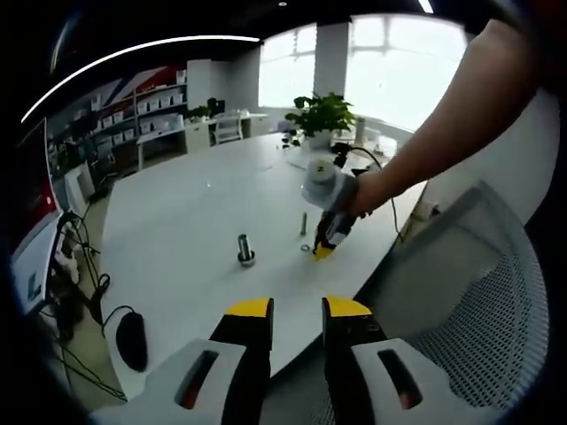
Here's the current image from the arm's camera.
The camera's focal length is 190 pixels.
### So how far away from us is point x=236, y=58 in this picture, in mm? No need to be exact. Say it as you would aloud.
three thousand eight hundred ninety millimetres

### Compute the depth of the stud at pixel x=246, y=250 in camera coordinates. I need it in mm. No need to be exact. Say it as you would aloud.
three hundred thirty-eight millimetres

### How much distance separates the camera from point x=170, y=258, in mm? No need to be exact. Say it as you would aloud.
three hundred forty-nine millimetres

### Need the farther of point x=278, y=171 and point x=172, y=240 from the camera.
point x=278, y=171

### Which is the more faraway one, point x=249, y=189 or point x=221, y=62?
point x=221, y=62

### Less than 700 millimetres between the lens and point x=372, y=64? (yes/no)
no

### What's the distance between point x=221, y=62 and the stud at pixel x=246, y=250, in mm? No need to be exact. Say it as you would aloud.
six thousand four hundred seventy-nine millimetres

